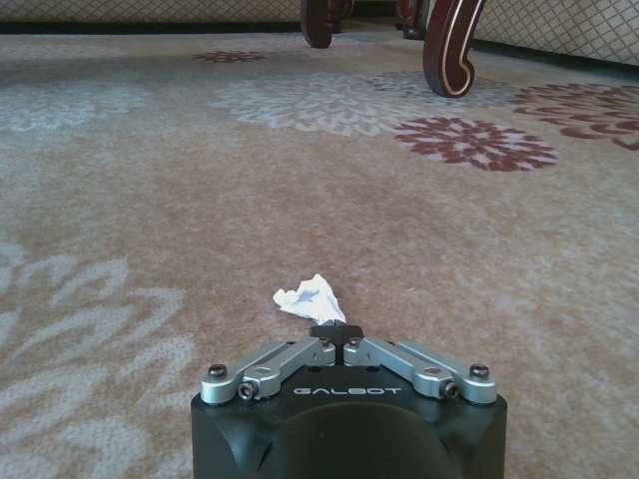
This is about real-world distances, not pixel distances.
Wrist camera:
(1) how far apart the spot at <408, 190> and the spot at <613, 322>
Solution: 8.2 inches
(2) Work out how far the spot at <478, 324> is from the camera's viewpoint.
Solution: 9.5 inches
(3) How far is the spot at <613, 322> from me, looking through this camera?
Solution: 9.7 inches
